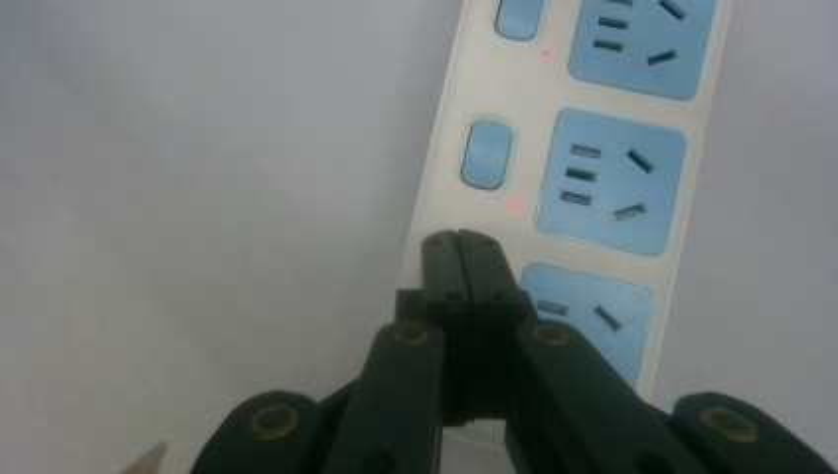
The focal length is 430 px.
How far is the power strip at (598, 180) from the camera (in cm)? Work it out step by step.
Physical size ≈ 7.0 cm
Opposite edges: (431, 145), (690, 200)
Size in pixels = sqrt((690 - 431)^2 + (200 - 145)^2) = 265 px
Distance = focal length * physical size / size in pixels = 430 * 7.0 / 265 = 11.4 cm
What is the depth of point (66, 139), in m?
0.152
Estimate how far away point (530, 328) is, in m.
0.075
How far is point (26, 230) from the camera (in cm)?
15.1
